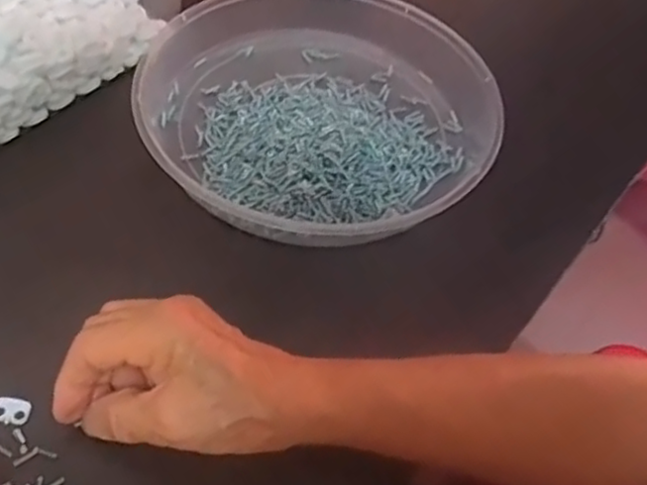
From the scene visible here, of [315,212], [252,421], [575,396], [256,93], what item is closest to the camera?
[252,421]

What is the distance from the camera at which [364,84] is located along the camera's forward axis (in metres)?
0.52

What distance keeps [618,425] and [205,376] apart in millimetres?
186

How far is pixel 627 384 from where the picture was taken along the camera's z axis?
1.077ft

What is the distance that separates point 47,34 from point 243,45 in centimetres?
14.8

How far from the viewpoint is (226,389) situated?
11.52 inches

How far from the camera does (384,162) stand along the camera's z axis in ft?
1.49

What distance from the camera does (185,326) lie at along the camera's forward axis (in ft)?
0.98

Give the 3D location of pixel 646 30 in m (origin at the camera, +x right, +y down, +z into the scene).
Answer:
(0.304, -0.202, 0.695)

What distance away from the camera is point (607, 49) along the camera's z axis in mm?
734

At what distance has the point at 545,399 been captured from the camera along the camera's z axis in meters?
0.33

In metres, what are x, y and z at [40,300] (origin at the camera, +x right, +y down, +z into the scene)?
(-0.161, 0.033, 0.378)

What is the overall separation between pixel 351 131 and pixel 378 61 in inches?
4.96

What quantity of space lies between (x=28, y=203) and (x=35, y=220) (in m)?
0.01

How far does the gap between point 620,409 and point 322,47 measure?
334 mm

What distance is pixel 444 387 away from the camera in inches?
12.77

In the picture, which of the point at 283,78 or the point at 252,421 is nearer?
the point at 252,421

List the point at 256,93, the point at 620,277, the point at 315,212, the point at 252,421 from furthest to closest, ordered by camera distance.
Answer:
the point at 620,277
the point at 256,93
the point at 315,212
the point at 252,421

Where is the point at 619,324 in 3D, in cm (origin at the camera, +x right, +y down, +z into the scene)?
(58.8, 16.4, 145.4)

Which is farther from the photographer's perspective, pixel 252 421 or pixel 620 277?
pixel 620 277

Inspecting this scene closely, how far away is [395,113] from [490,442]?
9.98 inches

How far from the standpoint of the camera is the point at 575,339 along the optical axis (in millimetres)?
1508

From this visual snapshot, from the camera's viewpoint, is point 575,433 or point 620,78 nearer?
point 575,433
